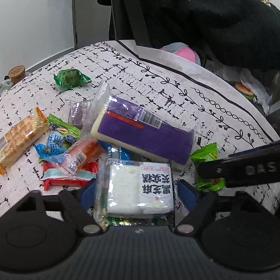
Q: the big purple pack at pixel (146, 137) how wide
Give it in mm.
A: About 44 mm.
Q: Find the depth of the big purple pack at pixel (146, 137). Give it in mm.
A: About 159 mm.
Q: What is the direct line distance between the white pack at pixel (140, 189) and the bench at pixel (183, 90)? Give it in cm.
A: About 18.6 cm.
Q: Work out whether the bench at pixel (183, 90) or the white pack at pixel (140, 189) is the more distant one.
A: The bench.
